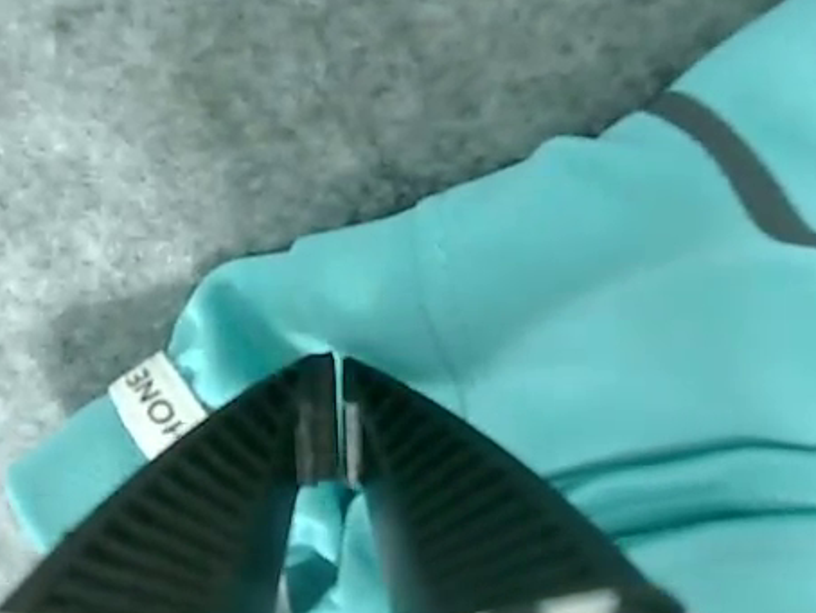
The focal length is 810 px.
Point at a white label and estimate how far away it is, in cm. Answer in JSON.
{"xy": [153, 405], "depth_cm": 12.1}
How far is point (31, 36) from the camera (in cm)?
11.1
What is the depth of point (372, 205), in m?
0.123
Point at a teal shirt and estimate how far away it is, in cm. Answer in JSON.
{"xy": [671, 328], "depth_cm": 11.9}
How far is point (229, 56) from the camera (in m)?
0.113
